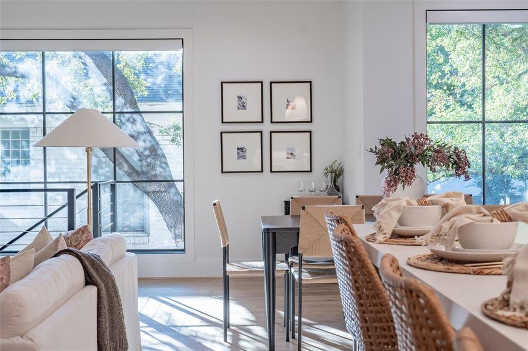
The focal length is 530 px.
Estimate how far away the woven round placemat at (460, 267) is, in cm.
130.5
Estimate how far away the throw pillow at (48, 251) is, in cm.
241.8
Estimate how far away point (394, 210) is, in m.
1.806
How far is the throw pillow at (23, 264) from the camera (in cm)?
207.2
